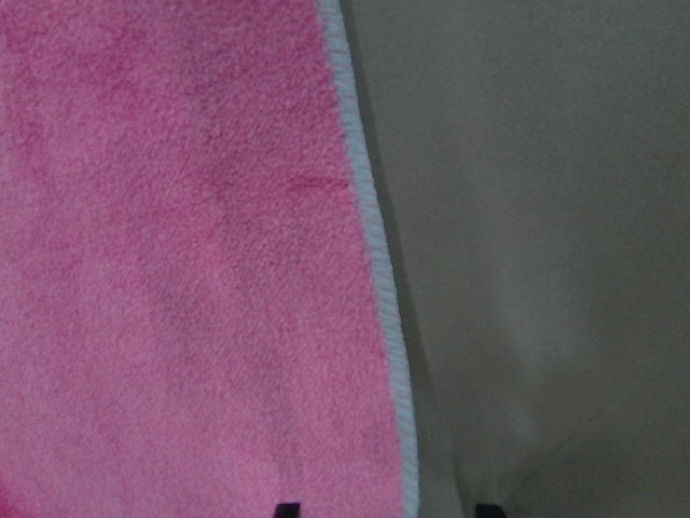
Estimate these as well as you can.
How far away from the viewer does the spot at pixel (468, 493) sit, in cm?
The depth is 15.5 centimeters.
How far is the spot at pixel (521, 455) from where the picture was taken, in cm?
Estimated at 14.8 centimeters.
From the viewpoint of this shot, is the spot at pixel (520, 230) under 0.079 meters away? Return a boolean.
false
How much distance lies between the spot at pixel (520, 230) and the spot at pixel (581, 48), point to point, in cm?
I get 4.9 centimeters.
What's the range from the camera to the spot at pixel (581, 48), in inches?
That's 5.1 inches.
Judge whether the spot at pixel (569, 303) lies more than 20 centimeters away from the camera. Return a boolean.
false
